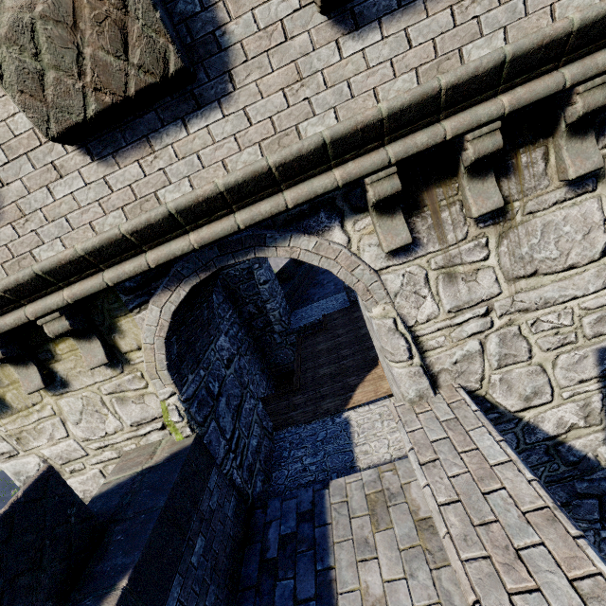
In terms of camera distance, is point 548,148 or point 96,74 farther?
point 548,148

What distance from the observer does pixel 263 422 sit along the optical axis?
651 centimetres

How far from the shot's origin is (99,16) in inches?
84.4

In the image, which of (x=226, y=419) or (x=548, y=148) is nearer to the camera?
(x=548, y=148)

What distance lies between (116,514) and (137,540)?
0.66 metres

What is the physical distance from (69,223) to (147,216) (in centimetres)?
83

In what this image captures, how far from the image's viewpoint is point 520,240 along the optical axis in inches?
138

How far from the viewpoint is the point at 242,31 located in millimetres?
2520

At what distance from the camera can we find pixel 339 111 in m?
2.70

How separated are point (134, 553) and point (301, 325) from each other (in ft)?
32.6

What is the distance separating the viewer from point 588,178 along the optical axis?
3285mm

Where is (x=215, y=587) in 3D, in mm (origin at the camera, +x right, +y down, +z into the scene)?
(-1022, 3322, 3537)

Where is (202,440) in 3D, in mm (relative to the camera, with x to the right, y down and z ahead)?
(-1434, 1959, 4309)

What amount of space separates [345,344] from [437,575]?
21.4ft

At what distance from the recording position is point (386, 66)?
8.48ft

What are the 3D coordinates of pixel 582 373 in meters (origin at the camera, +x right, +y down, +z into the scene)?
(3.74, 0.94, 4.05)

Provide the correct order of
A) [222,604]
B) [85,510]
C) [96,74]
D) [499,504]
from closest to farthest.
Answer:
[96,74] < [499,504] < [85,510] < [222,604]

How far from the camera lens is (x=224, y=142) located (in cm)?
279

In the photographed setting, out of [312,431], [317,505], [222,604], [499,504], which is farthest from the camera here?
[312,431]

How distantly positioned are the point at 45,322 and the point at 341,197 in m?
3.68

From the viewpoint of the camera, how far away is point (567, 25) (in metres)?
2.43

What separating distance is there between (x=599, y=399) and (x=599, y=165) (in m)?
3.13

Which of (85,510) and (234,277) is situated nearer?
(85,510)
